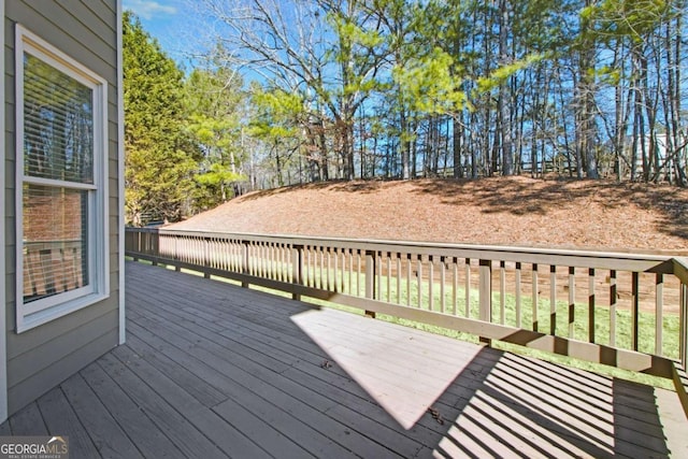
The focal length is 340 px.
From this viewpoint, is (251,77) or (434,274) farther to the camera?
(251,77)

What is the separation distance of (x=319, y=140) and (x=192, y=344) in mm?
11572

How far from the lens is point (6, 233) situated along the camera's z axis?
6.17ft

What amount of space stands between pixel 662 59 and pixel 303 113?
10759 millimetres

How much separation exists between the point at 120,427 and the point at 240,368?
2.67 feet

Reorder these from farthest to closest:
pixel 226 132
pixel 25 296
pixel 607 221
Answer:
pixel 226 132 > pixel 607 221 > pixel 25 296

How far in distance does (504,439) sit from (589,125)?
14.9 meters

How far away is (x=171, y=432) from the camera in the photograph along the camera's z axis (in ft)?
5.69

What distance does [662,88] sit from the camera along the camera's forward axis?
9820 mm

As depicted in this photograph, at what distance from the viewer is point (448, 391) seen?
2.13 m

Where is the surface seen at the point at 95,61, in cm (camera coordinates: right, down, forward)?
(-193, -130, 261)

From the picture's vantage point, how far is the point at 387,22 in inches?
474

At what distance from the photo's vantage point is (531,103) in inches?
623

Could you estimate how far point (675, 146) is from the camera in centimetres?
978

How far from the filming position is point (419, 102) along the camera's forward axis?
9.80 m

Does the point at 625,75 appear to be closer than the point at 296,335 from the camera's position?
No

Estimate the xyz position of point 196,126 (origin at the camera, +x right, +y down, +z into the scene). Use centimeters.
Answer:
(-633, -442, 1441)

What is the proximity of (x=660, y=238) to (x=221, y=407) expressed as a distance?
8.39 m

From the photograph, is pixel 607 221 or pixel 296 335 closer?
pixel 296 335

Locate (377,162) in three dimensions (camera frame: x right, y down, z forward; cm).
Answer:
(200, -394, 1986)

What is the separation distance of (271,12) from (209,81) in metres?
4.54

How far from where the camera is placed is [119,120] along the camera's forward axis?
2865 millimetres

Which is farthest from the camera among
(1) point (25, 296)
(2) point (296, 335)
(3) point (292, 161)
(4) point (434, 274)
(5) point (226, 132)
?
(3) point (292, 161)
